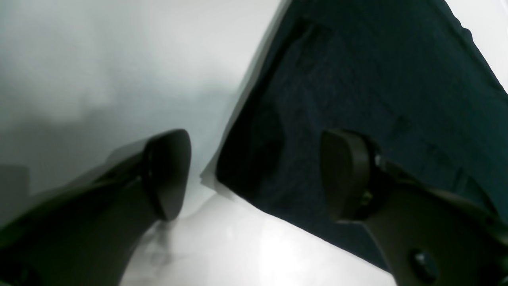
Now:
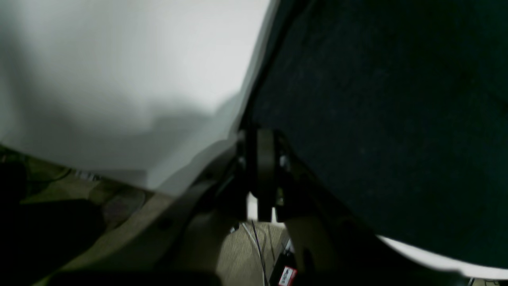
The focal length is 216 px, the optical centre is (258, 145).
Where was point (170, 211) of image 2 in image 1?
on the gripper
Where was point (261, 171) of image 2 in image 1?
moved
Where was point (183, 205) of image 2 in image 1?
on the gripper
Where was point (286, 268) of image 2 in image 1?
out of view
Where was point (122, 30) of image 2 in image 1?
out of view
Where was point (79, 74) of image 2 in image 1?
out of view
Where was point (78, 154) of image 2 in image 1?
out of view
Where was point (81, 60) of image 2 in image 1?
out of view
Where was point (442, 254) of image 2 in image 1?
out of view
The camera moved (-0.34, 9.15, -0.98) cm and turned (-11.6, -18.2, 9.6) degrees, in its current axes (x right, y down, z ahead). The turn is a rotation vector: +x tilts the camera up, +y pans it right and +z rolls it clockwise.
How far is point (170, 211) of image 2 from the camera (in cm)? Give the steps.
Same point in image 1: it moves with the camera, so can't triangulate
Estimated depth ≈ 6.7 cm
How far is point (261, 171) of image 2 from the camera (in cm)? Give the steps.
Same point in image 1: it moved, so can't triangulate
Estimated depth ≈ 9.6 cm
